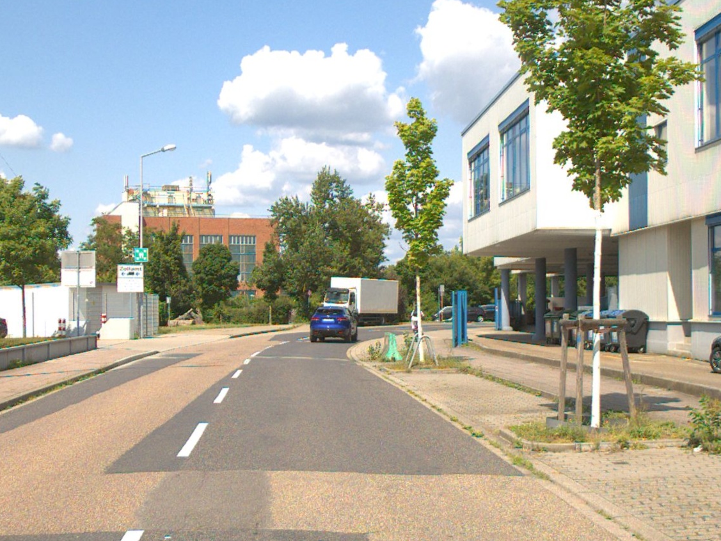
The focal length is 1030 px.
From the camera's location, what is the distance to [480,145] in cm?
5153

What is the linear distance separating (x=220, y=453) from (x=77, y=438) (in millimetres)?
2229

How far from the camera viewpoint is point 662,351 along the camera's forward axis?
1387 inches

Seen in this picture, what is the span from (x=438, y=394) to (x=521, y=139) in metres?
25.9

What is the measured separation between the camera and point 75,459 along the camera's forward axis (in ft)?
32.5

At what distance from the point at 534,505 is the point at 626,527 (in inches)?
31.7

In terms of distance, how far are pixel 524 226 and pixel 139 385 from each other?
80.1 feet

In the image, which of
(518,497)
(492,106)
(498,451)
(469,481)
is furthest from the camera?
(492,106)

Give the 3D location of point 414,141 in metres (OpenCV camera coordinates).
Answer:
(1.38, -3.11, 26.45)

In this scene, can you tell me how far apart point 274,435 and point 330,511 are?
4376 mm

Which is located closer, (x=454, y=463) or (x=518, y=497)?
(x=518, y=497)

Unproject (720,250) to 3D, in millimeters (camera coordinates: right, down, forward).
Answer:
(10494, -545, 30804)

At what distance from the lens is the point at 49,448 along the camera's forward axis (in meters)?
10.7

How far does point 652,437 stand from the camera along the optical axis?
11.4 m

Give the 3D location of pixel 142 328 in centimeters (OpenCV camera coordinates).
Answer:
(-1038, 261, 4862)

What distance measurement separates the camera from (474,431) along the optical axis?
13123 mm

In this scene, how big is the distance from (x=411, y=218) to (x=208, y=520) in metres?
20.0

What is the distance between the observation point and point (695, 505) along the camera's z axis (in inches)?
313

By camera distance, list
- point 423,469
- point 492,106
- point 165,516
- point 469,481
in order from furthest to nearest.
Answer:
point 492,106, point 423,469, point 469,481, point 165,516

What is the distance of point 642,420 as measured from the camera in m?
12.1

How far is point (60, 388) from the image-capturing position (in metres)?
20.0

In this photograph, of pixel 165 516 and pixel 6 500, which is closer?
pixel 165 516

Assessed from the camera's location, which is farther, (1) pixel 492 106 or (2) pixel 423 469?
(1) pixel 492 106
